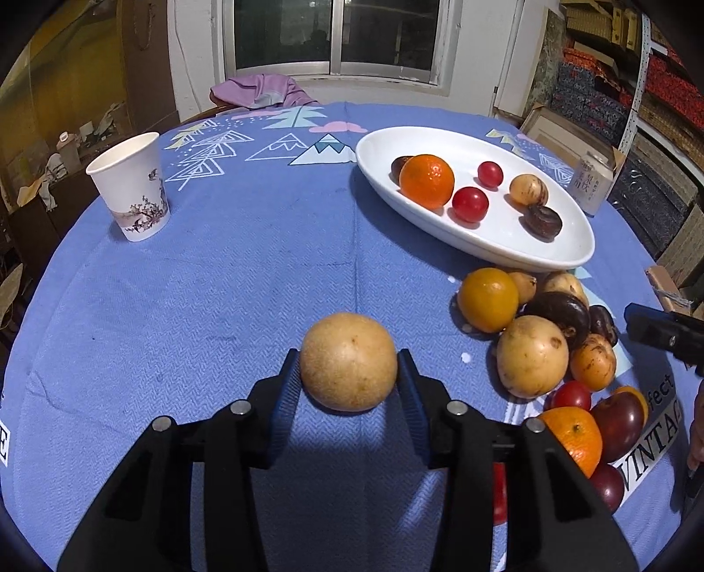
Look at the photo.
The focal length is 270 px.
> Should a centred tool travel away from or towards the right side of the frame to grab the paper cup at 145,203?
Away from
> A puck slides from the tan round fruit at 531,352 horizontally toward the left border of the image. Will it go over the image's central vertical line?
Yes
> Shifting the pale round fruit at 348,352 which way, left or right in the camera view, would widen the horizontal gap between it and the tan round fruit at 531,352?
Left
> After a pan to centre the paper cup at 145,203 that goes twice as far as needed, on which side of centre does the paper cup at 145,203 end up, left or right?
Right
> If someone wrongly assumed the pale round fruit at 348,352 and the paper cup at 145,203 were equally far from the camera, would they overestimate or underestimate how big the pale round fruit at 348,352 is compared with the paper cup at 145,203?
Overestimate
